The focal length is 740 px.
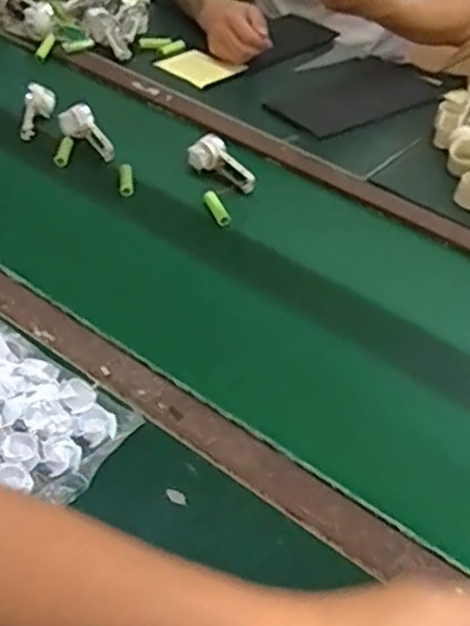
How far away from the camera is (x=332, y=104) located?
112.8 centimetres

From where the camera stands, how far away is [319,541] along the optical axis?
556 millimetres

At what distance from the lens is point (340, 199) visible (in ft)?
3.089

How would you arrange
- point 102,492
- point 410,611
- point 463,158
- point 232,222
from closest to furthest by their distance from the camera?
1. point 410,611
2. point 102,492
3. point 232,222
4. point 463,158

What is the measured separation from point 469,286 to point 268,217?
0.243m

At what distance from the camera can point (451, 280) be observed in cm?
88.6

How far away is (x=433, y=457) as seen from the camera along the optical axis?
71.3 cm

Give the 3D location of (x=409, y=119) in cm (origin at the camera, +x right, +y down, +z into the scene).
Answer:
(25.6, -28.6, 115.4)

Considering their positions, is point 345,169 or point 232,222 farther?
point 345,169

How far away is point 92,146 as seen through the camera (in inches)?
37.05

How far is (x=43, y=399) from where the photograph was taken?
571 millimetres

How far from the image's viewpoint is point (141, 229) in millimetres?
900

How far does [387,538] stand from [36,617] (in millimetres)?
309

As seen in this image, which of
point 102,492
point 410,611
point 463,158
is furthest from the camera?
point 463,158

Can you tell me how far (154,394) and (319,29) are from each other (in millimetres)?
951

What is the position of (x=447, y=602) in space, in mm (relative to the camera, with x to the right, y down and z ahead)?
(111, 152, 393)

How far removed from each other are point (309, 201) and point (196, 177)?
14.2 centimetres

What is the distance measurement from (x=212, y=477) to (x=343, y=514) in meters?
0.105

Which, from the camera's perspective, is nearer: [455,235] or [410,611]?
[410,611]

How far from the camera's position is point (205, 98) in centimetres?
109.0

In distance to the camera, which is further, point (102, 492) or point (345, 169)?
point (345, 169)

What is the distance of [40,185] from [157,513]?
0.552 metres

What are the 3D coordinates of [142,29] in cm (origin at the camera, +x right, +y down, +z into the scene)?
(-14.7, -44.3, 118.6)
